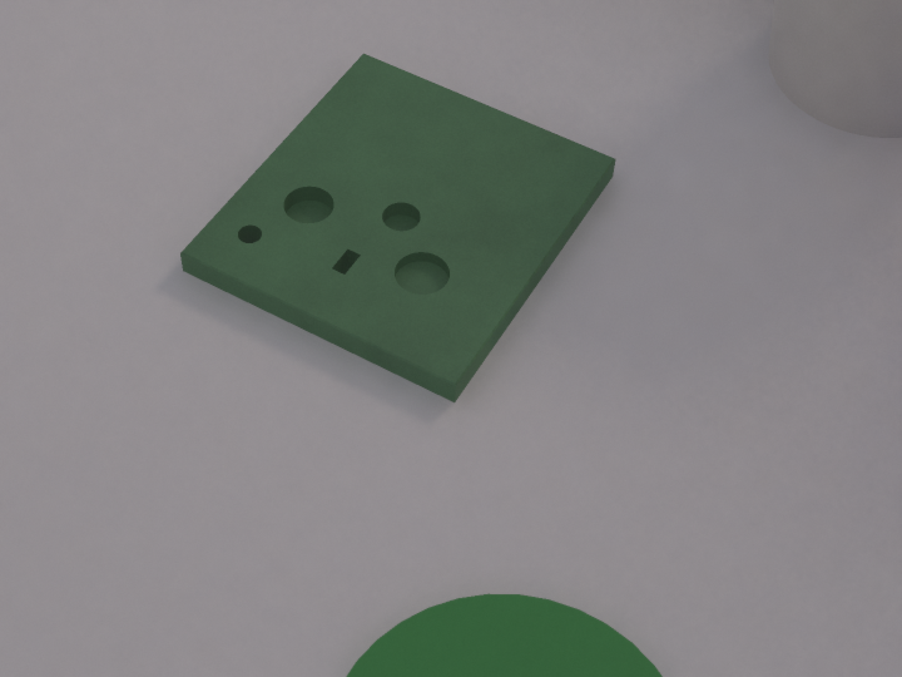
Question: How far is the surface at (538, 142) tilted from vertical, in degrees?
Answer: 90

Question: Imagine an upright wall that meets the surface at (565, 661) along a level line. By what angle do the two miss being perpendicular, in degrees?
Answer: 0

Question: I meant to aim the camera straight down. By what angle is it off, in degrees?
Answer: 38

